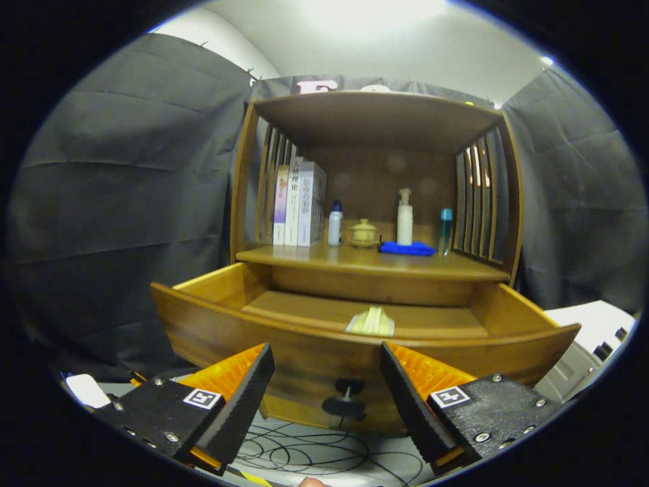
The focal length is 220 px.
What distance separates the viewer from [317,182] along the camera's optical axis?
1.895 feet

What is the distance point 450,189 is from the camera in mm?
612

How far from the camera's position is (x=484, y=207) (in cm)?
41.6

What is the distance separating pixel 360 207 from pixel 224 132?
91.0cm

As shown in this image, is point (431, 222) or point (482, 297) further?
point (431, 222)

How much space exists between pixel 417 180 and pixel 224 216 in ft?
2.783

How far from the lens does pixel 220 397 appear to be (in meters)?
0.062

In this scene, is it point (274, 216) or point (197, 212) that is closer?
point (274, 216)

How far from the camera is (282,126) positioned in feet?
1.664

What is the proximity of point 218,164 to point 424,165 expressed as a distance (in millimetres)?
921

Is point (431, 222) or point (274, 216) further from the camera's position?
point (431, 222)

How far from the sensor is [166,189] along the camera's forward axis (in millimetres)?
744

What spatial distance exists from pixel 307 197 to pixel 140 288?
793 mm

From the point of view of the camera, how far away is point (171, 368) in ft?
2.345

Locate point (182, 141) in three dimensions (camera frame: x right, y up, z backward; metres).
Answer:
(-0.656, 0.554, -0.761)

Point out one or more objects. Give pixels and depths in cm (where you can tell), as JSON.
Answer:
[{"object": "small yellow lidded pot", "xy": [364, 234], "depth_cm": 56.9}, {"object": "pale folded packet", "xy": [370, 322], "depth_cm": 30.4}, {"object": "white pump bottle", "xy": [404, 218], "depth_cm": 57.8}, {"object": "countertop", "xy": [305, 257], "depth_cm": 41.9}, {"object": "small white bottle", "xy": [334, 223], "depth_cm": 58.0}, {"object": "white box", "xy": [589, 339]}]

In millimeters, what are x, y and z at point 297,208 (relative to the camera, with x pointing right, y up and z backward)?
(-69, 102, -554)

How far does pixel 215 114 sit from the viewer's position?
35.34 inches
